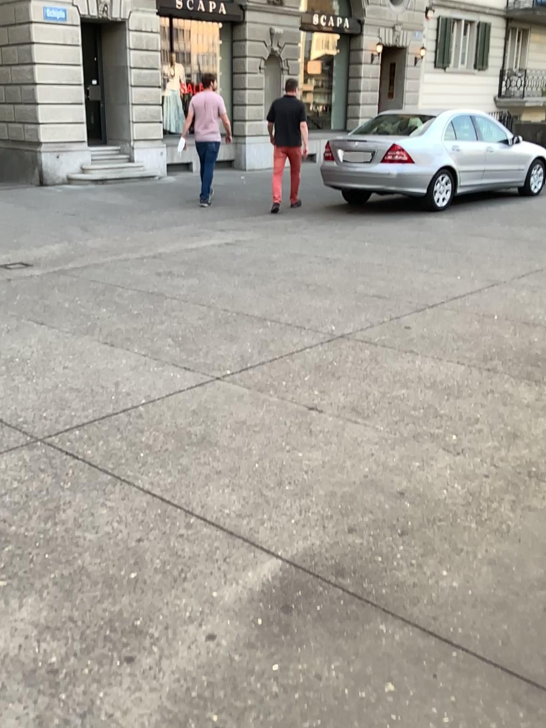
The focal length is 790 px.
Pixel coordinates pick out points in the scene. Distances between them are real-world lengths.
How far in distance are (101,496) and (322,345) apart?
7.30 ft

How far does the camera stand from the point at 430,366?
4.49 meters

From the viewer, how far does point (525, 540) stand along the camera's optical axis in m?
2.70

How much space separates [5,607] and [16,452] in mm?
1122

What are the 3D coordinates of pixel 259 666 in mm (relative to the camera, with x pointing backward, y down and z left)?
(-2089, 799, 35)

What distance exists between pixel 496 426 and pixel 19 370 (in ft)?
8.39

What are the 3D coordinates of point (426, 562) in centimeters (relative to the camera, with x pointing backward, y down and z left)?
(-258, 65, -50)

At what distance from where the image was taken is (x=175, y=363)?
452 centimetres

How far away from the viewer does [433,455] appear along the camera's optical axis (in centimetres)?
336

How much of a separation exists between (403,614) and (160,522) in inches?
36.8

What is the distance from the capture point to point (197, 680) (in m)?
2.03

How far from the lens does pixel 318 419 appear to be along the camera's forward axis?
3.75 meters

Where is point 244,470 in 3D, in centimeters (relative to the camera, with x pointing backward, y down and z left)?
(-321, 44, 11)

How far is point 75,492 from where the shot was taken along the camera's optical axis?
118 inches

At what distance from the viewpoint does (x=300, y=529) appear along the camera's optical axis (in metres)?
2.77

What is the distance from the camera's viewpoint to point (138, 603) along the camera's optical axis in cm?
235
